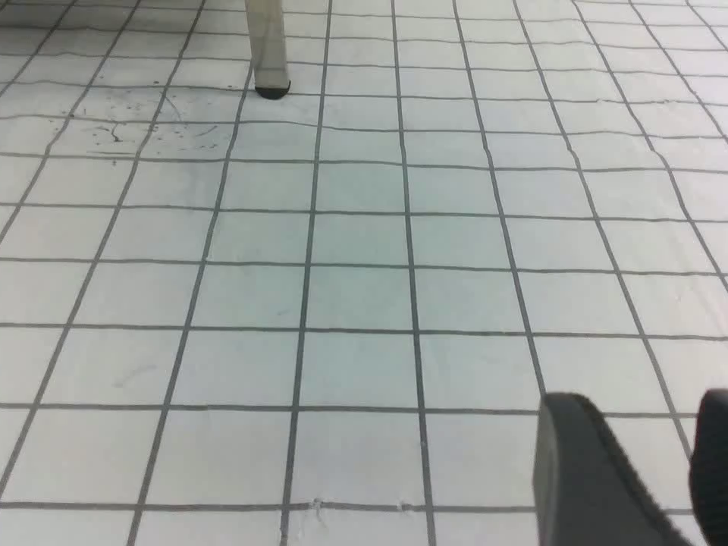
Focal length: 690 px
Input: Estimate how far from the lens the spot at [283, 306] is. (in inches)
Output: Approximately 11.7 in.
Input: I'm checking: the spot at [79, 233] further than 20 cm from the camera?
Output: Yes.
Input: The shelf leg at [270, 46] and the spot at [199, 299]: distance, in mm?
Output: Approximately 179 mm.
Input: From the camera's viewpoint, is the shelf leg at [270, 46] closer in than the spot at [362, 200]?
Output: No.
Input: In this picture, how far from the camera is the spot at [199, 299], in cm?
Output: Approximately 29.8 cm.
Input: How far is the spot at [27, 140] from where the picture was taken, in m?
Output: Approximately 0.384 m.
